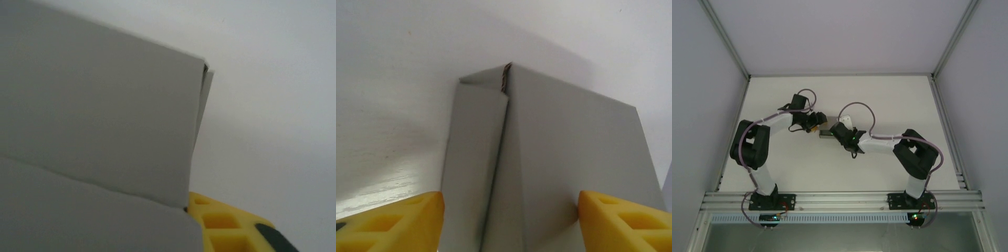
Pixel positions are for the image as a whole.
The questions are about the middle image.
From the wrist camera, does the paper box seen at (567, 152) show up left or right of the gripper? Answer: right
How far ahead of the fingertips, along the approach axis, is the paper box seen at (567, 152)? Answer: 18 mm
